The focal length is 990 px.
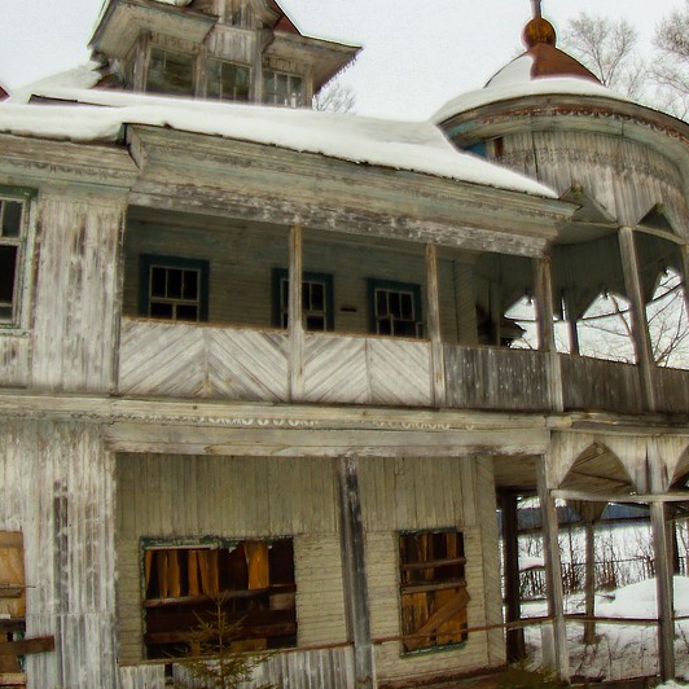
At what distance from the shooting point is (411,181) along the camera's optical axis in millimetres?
13540

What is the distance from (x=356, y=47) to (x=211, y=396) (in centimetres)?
986

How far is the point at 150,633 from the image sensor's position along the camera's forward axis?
44.4 ft

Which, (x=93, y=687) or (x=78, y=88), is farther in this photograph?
(x=78, y=88)

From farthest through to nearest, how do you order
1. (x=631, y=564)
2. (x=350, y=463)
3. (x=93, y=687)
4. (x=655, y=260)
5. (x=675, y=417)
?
(x=631, y=564)
(x=655, y=260)
(x=675, y=417)
(x=350, y=463)
(x=93, y=687)

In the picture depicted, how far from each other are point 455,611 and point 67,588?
7.44 metres

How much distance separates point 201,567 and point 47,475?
3.70 meters

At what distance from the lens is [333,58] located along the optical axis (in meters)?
19.4

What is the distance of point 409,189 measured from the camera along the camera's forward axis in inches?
538

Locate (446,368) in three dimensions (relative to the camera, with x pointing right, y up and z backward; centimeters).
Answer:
(144, -33, -1392)

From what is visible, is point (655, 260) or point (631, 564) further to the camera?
point (631, 564)

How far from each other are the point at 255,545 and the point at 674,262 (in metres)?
10.0

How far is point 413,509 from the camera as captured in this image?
16.2m

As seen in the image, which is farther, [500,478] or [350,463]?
[500,478]

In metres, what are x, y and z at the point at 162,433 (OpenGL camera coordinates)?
(-2.20, -1.06, -12.01)

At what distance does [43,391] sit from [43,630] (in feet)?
8.57

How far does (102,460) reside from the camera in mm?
11626

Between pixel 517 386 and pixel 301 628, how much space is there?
481 cm

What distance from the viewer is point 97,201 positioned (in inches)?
475

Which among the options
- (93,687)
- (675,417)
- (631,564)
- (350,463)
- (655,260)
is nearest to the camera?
(93,687)

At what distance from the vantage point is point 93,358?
461 inches

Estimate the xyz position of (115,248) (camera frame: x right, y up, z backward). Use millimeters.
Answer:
(-2802, 1192, -12086)

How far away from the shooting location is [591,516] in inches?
815
